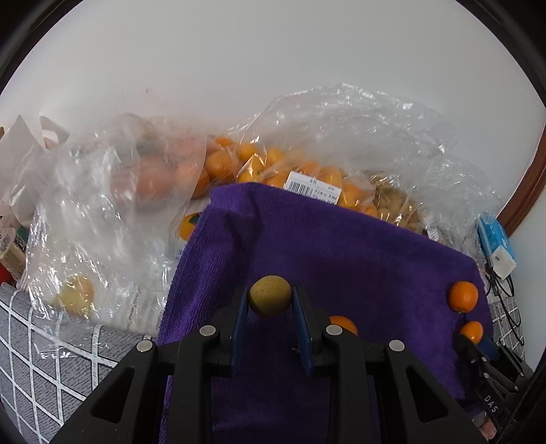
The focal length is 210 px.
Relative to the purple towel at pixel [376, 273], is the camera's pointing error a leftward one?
Yes
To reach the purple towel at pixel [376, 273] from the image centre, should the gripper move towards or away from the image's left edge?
Away from
